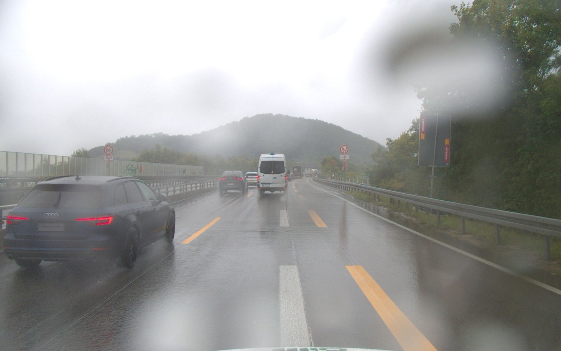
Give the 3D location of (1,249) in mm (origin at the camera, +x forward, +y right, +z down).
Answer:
(5936, -3563, 924)

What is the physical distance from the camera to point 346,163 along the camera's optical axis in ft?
125

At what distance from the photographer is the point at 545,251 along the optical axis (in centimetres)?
921

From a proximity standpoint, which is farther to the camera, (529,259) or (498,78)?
(498,78)

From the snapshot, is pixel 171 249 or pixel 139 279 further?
pixel 171 249

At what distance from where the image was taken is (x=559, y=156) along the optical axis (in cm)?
1494

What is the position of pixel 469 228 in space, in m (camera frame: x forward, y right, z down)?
(13.04, 5.09, 1.48)

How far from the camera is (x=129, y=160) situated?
36.7m

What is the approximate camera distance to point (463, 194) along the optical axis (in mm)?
21452

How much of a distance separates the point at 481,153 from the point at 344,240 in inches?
737

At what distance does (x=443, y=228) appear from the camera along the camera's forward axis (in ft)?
45.0

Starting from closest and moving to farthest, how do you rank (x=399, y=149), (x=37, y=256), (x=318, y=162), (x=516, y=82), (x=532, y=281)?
(x=37, y=256) < (x=532, y=281) < (x=516, y=82) < (x=318, y=162) < (x=399, y=149)

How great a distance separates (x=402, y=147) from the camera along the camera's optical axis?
47397 millimetres

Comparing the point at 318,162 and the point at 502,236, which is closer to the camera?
the point at 502,236

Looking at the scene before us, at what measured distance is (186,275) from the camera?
714 cm

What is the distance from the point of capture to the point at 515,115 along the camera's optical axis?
17674 millimetres

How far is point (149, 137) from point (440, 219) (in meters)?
27.5

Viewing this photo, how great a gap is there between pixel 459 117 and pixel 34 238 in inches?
804

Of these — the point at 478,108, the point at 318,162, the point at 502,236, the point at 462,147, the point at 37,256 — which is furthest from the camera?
the point at 318,162

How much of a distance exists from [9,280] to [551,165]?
1522cm

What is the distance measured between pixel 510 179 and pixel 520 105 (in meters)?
2.95

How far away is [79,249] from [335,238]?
3296 cm

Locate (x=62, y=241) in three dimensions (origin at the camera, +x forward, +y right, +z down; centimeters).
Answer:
(602, -284, 84)
